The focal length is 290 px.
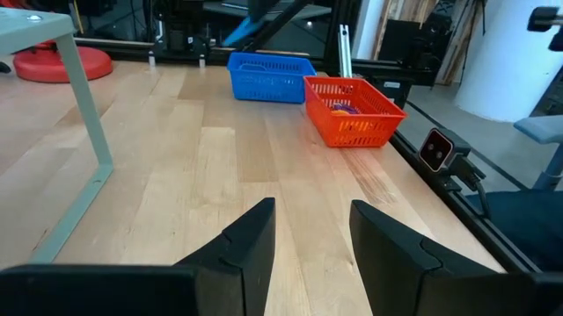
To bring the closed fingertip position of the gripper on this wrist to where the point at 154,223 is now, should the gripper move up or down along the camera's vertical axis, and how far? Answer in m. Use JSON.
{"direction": "down", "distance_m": 0.038}

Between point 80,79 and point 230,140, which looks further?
point 230,140

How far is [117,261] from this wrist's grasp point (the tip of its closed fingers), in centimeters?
18.9

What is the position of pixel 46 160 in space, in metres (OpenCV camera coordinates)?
(-0.265, -0.001, 0.314)

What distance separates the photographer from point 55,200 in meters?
0.266

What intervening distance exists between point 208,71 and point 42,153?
1.213 ft

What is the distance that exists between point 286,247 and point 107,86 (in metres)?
0.450

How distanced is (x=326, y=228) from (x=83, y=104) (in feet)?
0.856

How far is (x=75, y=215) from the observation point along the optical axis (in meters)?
0.253

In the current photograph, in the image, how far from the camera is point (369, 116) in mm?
368

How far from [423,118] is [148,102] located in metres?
2.777

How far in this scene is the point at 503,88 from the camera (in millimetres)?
2740

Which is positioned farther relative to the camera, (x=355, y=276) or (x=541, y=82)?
(x=541, y=82)

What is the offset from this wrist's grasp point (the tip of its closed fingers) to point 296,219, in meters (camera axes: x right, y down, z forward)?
(0.001, 0.038, 0.170)

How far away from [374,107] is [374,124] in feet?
0.273

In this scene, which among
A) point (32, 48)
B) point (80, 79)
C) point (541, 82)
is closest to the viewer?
point (80, 79)

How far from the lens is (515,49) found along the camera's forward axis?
2583 millimetres

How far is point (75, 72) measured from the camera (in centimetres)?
25.3

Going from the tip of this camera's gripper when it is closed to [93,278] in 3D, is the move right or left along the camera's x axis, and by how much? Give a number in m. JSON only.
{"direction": "left", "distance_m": 0.034}

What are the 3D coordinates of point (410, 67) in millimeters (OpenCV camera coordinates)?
(337, -251, 757)

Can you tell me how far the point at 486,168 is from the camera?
6.829 ft

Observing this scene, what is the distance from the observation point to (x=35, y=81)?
0.481 m

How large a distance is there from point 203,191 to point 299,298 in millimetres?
147

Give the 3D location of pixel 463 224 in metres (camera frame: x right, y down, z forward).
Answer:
(0.194, 0.069, 0.306)

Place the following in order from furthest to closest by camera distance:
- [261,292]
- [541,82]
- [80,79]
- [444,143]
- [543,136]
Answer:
[541,82], [543,136], [444,143], [80,79], [261,292]

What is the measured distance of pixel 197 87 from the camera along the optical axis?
540 mm

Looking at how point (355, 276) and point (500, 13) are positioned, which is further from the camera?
point (500, 13)
